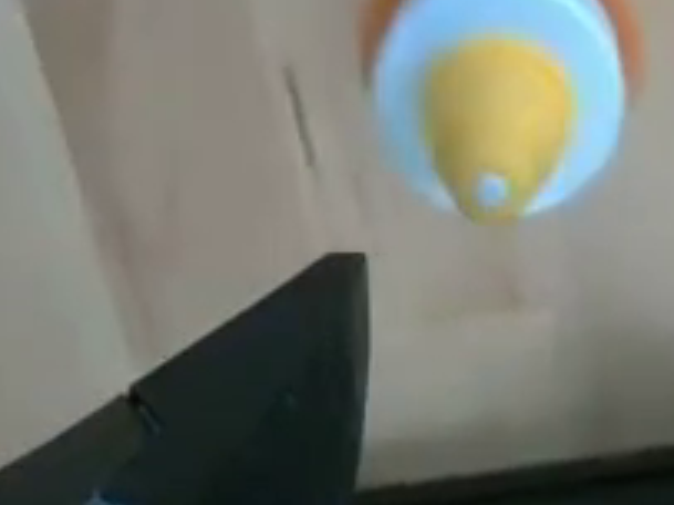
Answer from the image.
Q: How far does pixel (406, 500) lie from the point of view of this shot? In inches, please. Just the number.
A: 9.6
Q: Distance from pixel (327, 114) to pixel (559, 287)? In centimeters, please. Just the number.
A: 5.9
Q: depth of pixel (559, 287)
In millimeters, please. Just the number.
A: 222
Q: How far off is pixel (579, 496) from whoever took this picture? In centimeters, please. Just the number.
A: 22.9
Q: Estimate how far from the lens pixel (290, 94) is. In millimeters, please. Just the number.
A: 214
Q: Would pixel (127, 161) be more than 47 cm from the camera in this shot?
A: No
